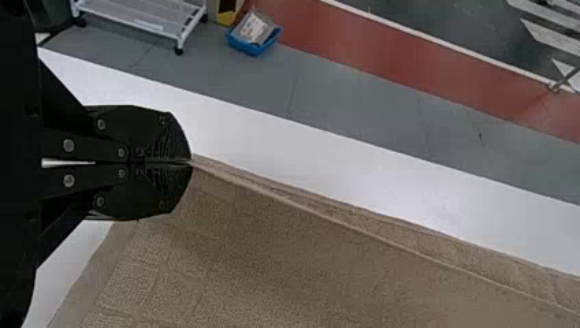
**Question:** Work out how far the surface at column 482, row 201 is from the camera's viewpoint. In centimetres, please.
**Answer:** About 35.7 centimetres.

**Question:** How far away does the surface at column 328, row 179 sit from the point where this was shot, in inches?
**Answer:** Around 12.4 inches.

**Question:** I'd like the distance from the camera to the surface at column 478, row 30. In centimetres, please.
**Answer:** Maybe 308.8 centimetres.

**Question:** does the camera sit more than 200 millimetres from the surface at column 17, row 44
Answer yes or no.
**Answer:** no

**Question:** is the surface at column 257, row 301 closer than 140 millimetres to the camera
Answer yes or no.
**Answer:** no

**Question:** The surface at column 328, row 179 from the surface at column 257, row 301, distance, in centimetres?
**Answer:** 14.2 centimetres or so.

